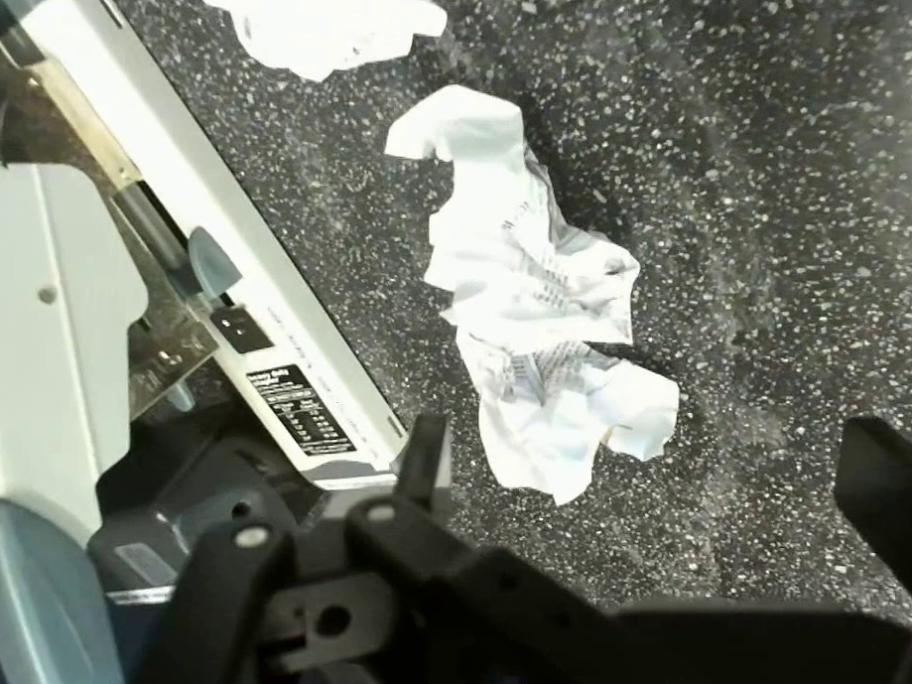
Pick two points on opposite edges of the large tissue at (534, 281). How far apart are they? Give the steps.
True size ≈ 14.5 cm
Opposite edges: (467, 88), (595, 453)
Size in the image = √((595 − 467)² + (453 − 88)²) = 387 px
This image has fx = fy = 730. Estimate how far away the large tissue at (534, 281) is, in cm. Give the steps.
Depth = focal length × true size ÷ size in the image = 730 × 14.5 ÷ 387 = 27.4 cm
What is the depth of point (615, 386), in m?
0.31
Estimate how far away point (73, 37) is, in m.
0.31
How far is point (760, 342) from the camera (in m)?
0.30
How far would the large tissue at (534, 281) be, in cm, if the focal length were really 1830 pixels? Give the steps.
Depth = focal length × true size ÷ size in the image = 1830 × 14.5 ÷ 387 = 68.6 cm
